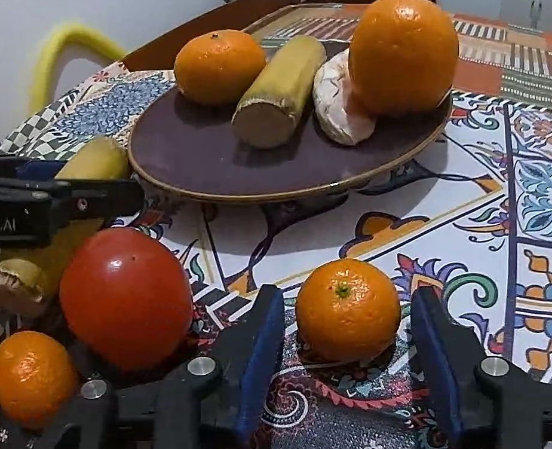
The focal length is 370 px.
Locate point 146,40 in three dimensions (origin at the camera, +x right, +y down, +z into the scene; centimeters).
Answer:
(-60.7, -79.0, 143.0)

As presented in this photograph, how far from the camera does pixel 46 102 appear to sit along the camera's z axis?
1.106m

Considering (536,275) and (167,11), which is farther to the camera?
(167,11)

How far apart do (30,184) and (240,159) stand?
0.110 m

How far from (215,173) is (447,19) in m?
0.140

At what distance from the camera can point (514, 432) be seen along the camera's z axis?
4.9 cm

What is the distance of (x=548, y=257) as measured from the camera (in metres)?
0.124

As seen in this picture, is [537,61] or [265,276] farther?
[537,61]

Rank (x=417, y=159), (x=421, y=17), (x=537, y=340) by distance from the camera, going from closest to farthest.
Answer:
(x=537, y=340) < (x=421, y=17) < (x=417, y=159)

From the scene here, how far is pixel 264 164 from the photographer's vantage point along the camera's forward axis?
0.617ft

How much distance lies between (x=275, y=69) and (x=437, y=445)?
0.638ft

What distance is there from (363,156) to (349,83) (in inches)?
2.18

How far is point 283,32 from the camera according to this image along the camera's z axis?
0.990 meters

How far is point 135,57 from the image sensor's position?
760 millimetres

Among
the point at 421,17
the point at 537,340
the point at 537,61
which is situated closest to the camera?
the point at 537,340

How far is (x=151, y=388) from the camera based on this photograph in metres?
0.076

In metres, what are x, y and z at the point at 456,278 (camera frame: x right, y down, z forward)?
(0.069, 0.022, 0.130)

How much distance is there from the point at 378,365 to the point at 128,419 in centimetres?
8.1

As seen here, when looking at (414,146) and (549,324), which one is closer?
(549,324)

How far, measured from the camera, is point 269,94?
0.567 feet

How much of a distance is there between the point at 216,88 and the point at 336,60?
7.8 cm

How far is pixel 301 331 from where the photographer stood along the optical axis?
0.112 metres

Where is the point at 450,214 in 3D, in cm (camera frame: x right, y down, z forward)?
(7.8, -0.4, 15.4)
